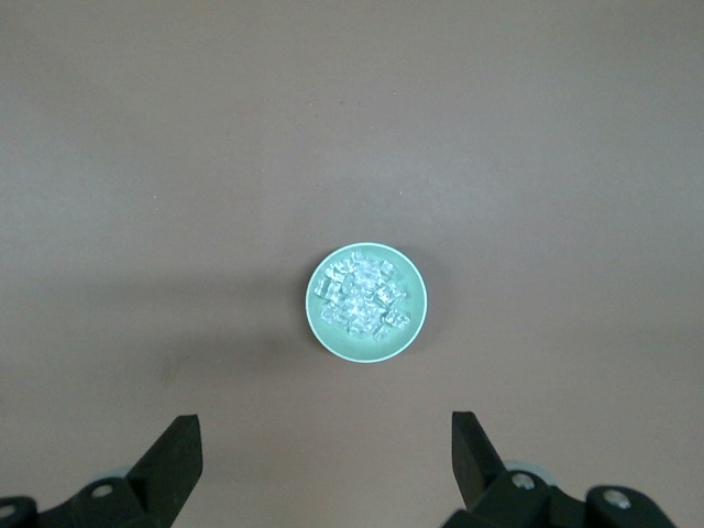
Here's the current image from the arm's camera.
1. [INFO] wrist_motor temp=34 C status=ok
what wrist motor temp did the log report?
34 C
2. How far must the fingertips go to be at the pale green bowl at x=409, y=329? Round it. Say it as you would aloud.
Thirty-three centimetres.
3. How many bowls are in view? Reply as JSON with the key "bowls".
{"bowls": 1}
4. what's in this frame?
A round container holding clear, ice-like cubes sits on a plain surface, with two black gripper fingers at the bottom edge.
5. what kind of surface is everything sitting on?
a plain greyish-beige surface
